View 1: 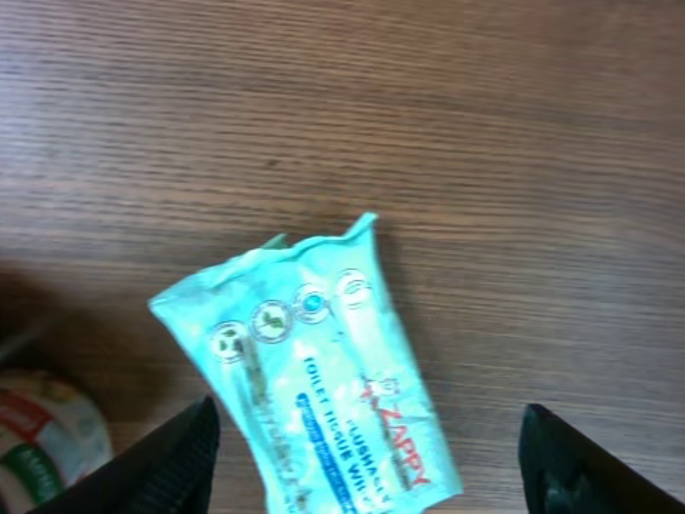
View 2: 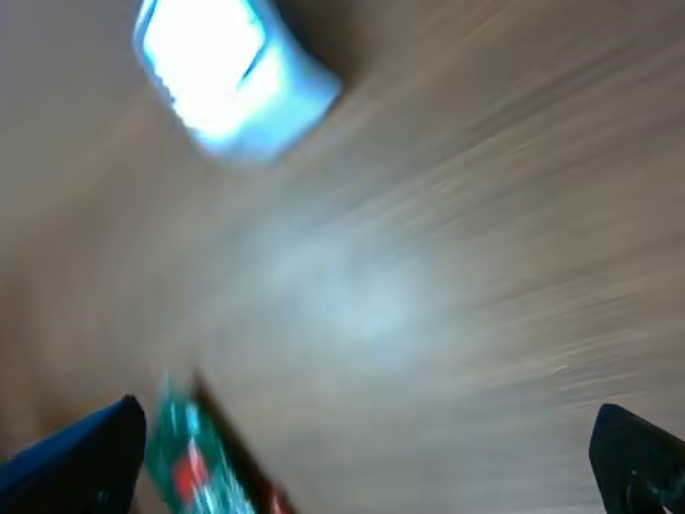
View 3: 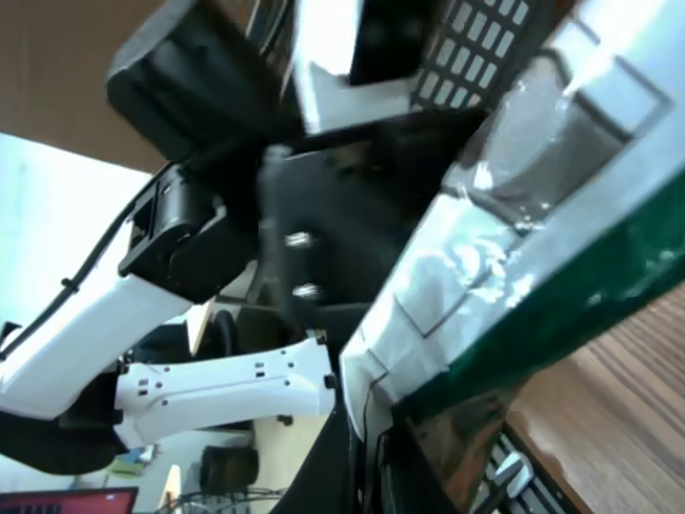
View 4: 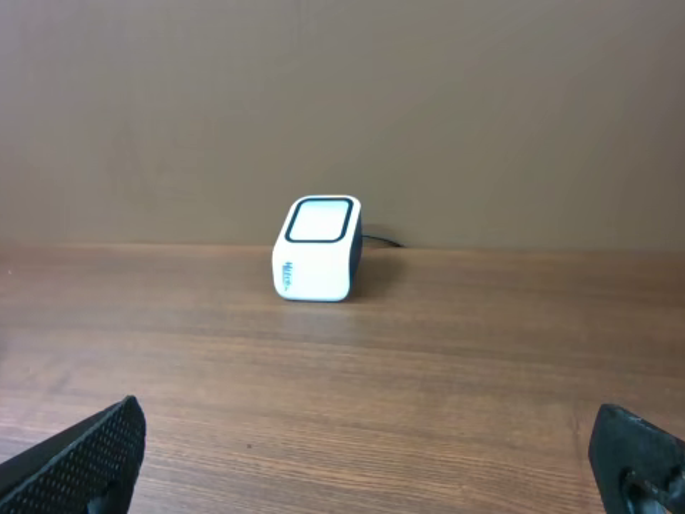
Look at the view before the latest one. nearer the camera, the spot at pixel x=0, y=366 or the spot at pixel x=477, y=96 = the spot at pixel x=0, y=366
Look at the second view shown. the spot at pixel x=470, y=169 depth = 11.8 in
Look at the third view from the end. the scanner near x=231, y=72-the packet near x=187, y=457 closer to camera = the scanner
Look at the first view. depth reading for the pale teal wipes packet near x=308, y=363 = 6.4 in
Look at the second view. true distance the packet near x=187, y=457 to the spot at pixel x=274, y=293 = 8.0 in
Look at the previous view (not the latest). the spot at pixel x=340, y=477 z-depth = 2.5 in
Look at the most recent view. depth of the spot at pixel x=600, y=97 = 19.8 in
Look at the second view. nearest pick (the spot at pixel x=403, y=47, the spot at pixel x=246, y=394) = the spot at pixel x=403, y=47
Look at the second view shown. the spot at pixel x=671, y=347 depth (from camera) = 9.6 in
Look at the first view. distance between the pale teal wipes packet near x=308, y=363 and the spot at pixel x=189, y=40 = 5.1 in
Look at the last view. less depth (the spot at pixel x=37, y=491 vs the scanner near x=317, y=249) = the spot at pixel x=37, y=491
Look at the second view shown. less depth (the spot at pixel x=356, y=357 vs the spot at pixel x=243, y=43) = the spot at pixel x=243, y=43
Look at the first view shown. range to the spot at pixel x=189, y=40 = 7.1 in
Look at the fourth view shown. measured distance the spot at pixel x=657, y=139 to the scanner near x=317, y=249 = 16.0 in
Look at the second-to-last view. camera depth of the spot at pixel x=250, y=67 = 8.8 in
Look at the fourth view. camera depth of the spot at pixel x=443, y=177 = 23.2 in
